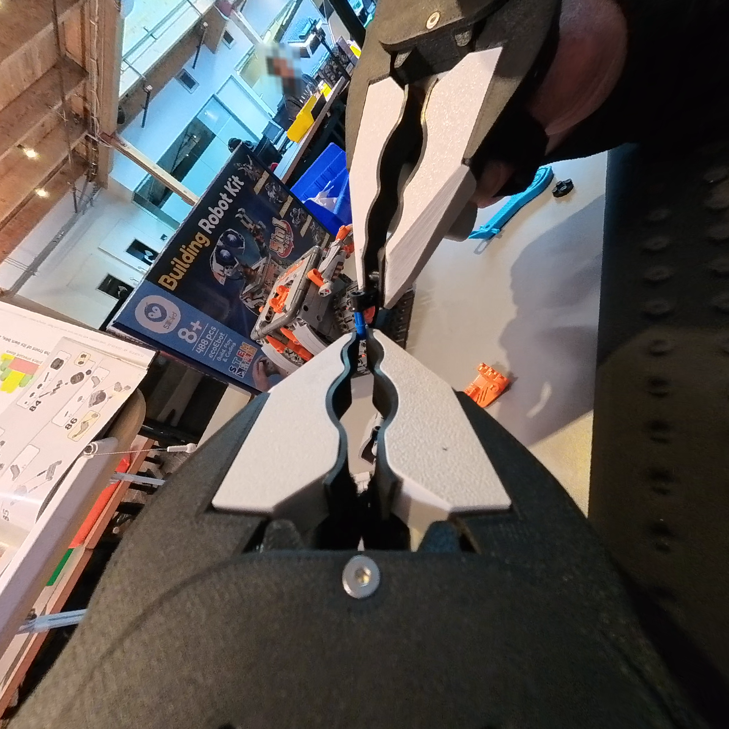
(1) depth from camera for the small blue pin at [360, 321]
Use cm.
Solution: approx. 14.3 cm
(2) Give the depth of the dark blue kit box at [221, 256] relative to the camera. Use cm.
Solution: approx. 41.9 cm
(3) How far does the camera sit from the spot at [390, 325]? Use cm.
Solution: approx. 35.0 cm
(4) The small blue pin at [360, 321] is how far from the dark blue kit box at [221, 256]? Use cm.
Solution: approx. 36.1 cm
